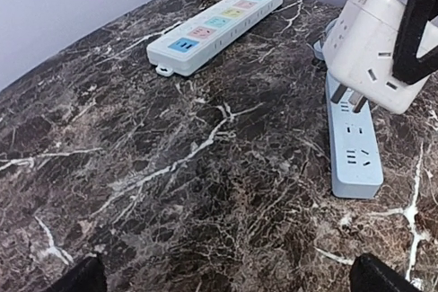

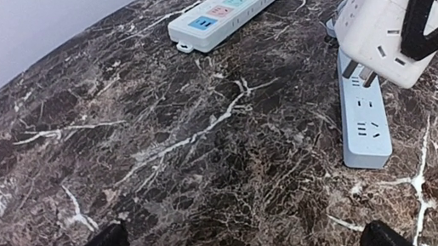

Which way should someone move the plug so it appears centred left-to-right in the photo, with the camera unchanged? left
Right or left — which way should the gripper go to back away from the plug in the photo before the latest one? left
